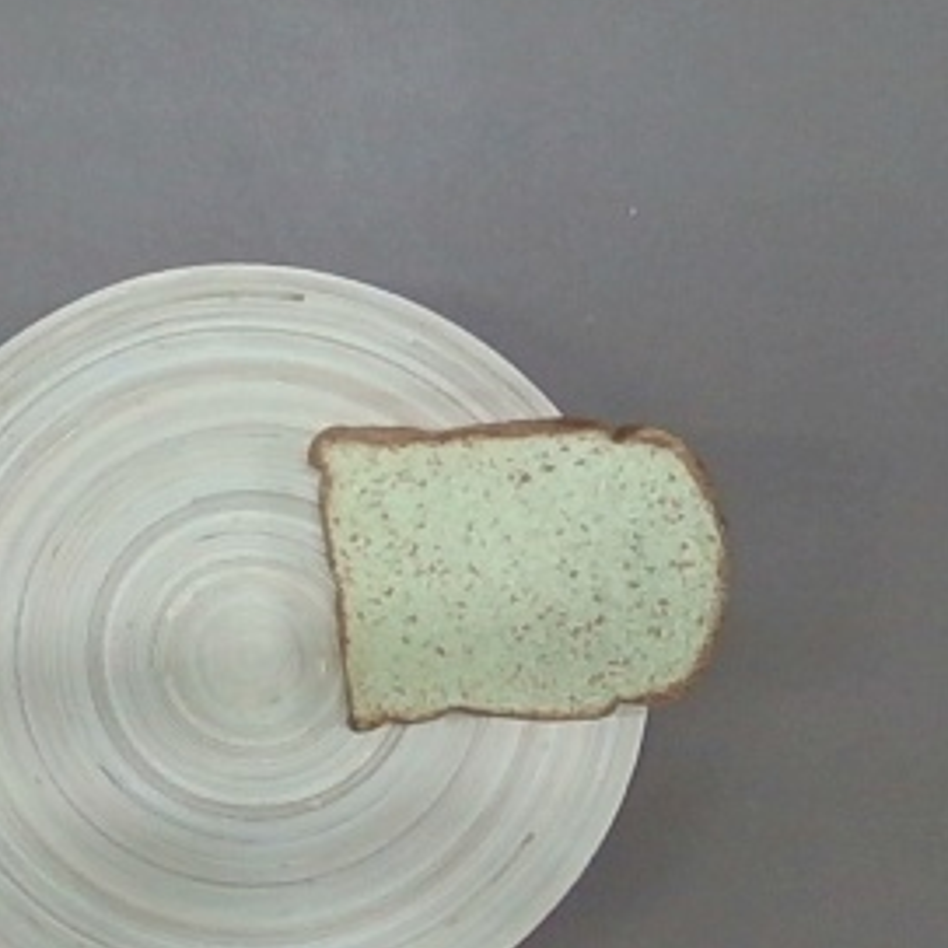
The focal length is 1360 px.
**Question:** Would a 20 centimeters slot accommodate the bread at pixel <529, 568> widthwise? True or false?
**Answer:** True

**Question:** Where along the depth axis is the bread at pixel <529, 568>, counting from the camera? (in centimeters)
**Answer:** 48.3 centimeters

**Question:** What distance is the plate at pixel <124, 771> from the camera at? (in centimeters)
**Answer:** 53.7 centimeters

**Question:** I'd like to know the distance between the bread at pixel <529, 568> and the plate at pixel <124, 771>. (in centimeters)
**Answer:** 17.9 centimeters

